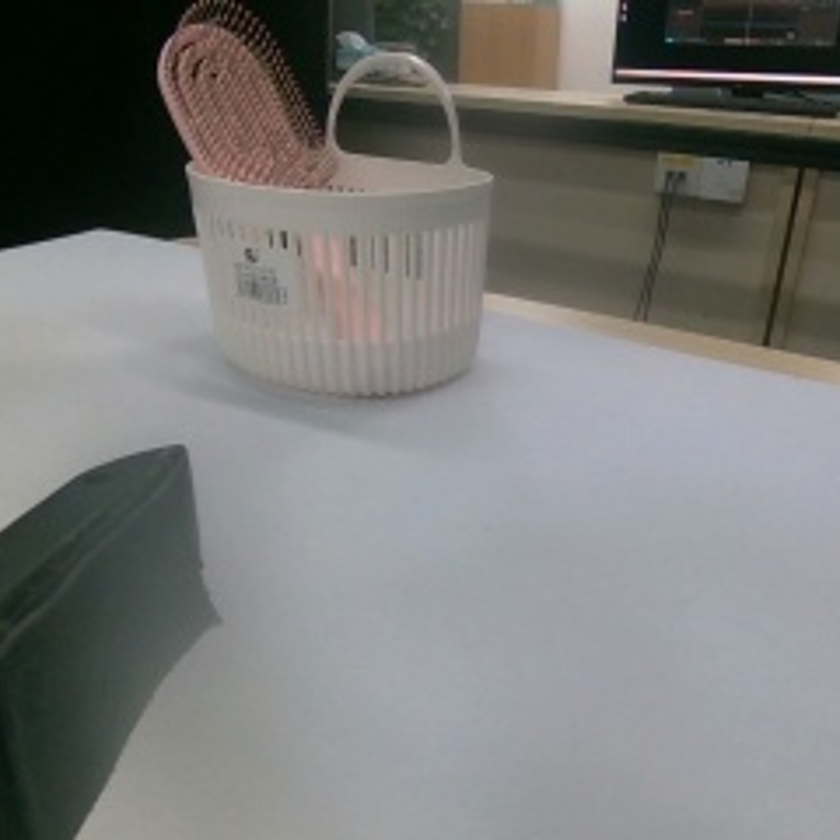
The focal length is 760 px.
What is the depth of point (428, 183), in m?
0.42
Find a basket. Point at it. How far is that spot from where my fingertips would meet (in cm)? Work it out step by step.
Where the fingertips would meet: pixel (555, 462), depth ≈ 11.2 cm
Basket: pixel (344, 267), depth ≈ 34.2 cm
Ahead = object depth - fingertip depth = 34.2 - 11.2 = 23.0 cm
Right of the fingertips ≈ -7.7 cm
Down from the fingertips ≈ -7.4 cm
Total distance = √(ahead² + right² + down²) = √(23.0² + (-7.7)² + (-7.4)²) = 25.4 cm
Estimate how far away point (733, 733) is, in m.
0.20
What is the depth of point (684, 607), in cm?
24.5
